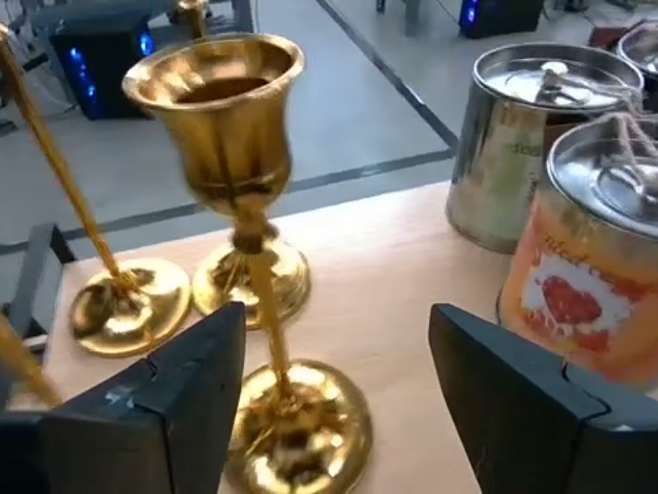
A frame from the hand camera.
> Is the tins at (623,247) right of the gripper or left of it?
right
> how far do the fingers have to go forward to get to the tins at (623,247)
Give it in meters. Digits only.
0.043
